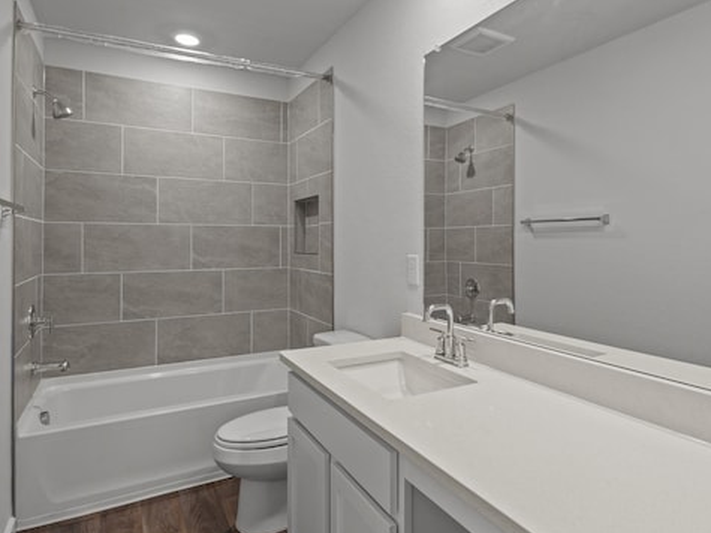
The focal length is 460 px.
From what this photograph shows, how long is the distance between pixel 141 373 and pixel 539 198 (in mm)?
2705

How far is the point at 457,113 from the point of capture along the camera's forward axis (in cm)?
168

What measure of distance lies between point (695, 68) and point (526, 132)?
0.51m

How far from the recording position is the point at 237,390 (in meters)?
3.23

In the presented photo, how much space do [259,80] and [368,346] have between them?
2.34 metres

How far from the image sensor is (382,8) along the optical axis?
2.17m

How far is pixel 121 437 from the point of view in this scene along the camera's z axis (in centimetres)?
239

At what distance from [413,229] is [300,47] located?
1.66 m

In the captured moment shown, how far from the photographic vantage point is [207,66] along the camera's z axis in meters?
3.14

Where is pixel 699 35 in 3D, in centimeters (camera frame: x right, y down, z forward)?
(74, -50, 93)

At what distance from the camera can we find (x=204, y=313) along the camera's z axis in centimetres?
326

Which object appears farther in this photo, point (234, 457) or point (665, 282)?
point (234, 457)

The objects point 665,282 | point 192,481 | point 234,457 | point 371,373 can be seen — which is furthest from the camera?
point 192,481

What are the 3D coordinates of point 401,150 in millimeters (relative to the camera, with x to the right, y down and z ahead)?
(212, -524, 2048)

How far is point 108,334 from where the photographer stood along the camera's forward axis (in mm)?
3010

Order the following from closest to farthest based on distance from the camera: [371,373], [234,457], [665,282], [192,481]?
[665,282], [371,373], [234,457], [192,481]

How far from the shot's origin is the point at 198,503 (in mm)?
2365

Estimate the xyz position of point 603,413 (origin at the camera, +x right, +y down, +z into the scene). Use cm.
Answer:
(62, 36, 112)

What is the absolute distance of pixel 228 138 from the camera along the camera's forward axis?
10.7 ft

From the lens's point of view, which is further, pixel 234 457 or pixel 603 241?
pixel 234 457

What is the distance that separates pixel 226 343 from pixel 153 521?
1.27m

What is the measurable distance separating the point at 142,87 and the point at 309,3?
132 cm
